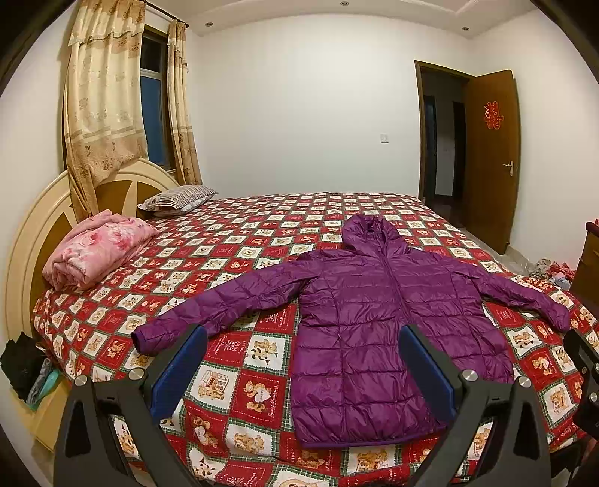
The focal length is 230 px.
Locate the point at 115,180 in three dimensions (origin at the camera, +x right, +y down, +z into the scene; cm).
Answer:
(-120.4, -50.2, 106.0)

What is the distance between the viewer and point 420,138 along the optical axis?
207.4cm

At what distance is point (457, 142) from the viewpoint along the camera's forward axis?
10.428ft

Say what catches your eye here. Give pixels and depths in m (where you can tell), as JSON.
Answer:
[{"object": "purple hooded puffer jacket", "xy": [378, 322], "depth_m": 0.422}, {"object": "folded pink quilt", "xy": [101, 251]}, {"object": "bed", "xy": [262, 232], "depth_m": 0.973}, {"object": "striped pillow", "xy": [180, 199], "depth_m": 1.390}]

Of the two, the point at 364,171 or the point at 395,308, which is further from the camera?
the point at 364,171

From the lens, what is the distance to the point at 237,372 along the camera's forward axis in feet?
1.18

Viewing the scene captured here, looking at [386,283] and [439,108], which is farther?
[439,108]

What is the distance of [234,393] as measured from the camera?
0.32 meters

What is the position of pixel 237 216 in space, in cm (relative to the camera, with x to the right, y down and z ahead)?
(-36.0, -23.3, 123.3)

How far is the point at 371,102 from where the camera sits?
6.422ft

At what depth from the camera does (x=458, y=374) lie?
64mm

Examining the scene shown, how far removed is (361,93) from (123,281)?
8.395ft

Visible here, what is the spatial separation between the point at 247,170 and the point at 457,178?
3.74 m

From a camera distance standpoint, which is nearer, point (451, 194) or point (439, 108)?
point (439, 108)

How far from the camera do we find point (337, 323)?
436mm

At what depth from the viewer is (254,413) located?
11.62 inches

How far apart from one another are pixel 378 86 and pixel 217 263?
242.9 cm

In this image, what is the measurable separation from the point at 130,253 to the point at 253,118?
6.471 feet
